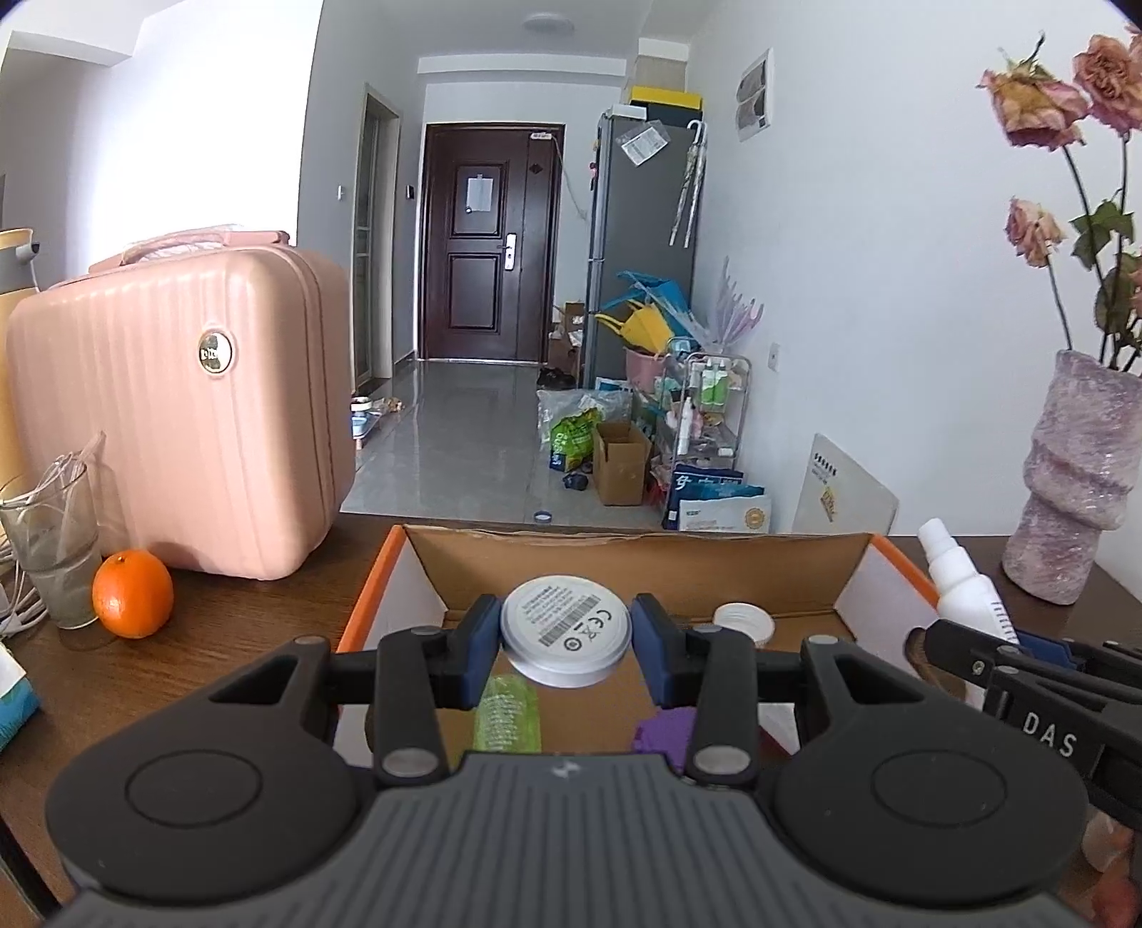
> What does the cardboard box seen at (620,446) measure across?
Roughly 220 millimetres
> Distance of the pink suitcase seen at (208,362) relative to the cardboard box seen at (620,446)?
Roughly 1909 millimetres
